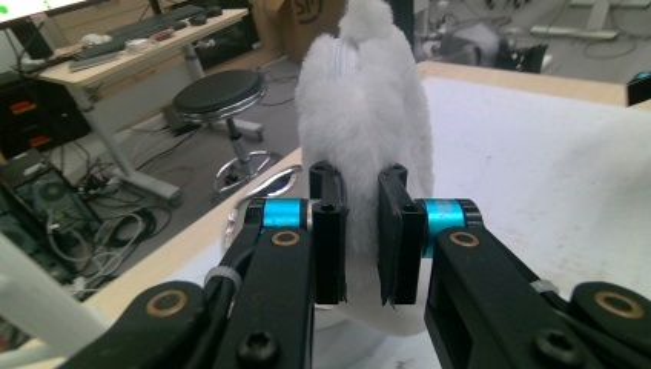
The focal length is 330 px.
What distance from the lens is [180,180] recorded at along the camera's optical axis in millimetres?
1690

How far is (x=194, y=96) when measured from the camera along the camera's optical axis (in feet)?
3.578

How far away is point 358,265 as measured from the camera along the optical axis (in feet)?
0.376

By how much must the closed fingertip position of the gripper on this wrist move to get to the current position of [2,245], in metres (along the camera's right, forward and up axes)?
(-0.146, 0.026, -0.018)

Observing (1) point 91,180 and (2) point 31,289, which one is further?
(1) point 91,180

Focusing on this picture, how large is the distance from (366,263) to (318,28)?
277.2cm

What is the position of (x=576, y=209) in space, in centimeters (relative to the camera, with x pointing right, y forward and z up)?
(26.1, 34.4, -2.6)

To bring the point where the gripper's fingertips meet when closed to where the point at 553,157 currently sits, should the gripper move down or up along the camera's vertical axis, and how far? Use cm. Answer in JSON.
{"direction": "up", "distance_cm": 4.1}

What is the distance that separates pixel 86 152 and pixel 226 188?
1.174 metres

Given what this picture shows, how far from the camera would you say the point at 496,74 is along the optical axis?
62.1cm

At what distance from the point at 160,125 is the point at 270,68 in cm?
104.9

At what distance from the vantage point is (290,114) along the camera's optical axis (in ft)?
6.855

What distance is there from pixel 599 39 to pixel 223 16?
2408 millimetres

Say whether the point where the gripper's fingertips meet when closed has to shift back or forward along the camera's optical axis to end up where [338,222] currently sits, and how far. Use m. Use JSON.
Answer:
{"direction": "back", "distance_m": 0.031}

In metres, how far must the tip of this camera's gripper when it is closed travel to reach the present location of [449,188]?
0.316

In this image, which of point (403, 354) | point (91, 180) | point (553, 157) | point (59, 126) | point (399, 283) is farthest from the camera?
point (59, 126)

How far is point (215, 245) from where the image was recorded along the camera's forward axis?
39.1 cm

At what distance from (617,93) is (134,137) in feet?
7.739

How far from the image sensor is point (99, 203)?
5.352 feet

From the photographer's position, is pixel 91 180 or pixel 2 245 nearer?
pixel 2 245

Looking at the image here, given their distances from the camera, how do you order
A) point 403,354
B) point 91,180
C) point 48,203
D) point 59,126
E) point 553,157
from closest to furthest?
1. point 403,354
2. point 553,157
3. point 48,203
4. point 91,180
5. point 59,126

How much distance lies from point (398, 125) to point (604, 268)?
0.294 meters

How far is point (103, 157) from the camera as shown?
6.267ft

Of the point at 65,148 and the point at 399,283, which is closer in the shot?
the point at 399,283

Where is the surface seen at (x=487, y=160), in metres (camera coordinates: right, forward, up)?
(0.207, 0.426, 0.031)

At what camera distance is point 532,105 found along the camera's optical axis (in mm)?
509

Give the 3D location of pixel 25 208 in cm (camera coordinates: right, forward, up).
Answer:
(-108.5, 119.4, -8.5)
